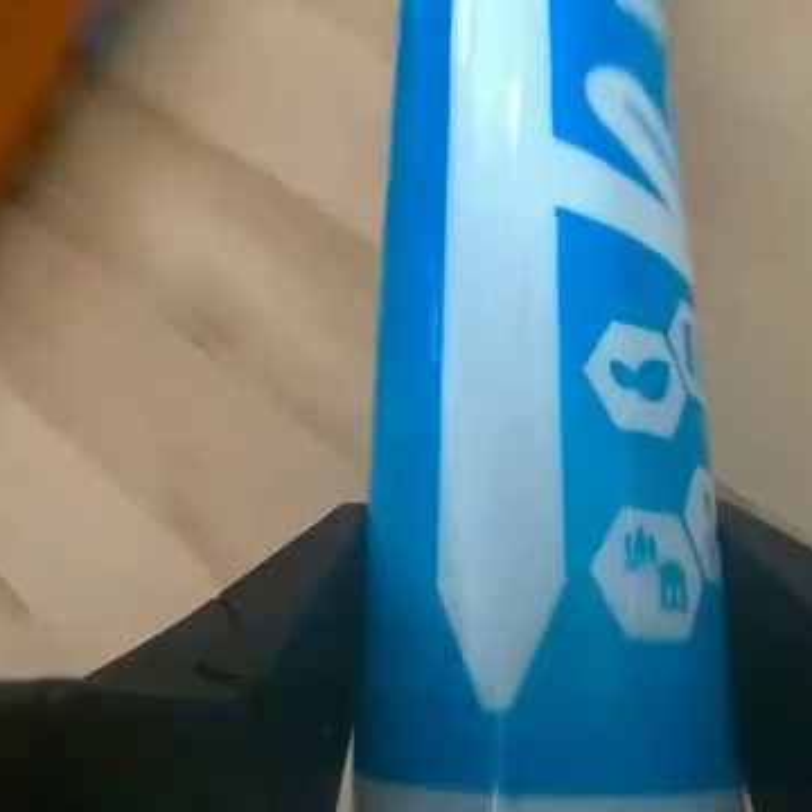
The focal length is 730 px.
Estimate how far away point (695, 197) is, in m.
0.160
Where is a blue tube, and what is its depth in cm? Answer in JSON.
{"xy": [544, 680], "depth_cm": 7.1}
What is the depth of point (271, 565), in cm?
8.2
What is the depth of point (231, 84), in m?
0.201
